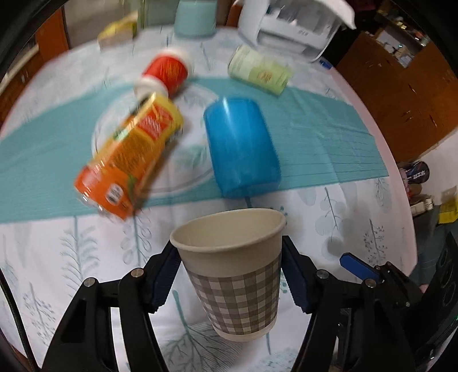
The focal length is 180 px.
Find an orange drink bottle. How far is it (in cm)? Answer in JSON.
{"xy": [129, 157], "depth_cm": 13.0}
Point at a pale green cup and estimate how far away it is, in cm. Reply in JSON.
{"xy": [260, 71], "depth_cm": 23.5}
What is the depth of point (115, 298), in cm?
6.1
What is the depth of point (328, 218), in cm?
21.6
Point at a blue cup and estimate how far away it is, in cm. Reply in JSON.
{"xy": [243, 149], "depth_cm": 15.6}
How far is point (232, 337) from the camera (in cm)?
9.3
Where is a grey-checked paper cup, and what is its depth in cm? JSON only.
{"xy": [238, 277], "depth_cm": 8.0}
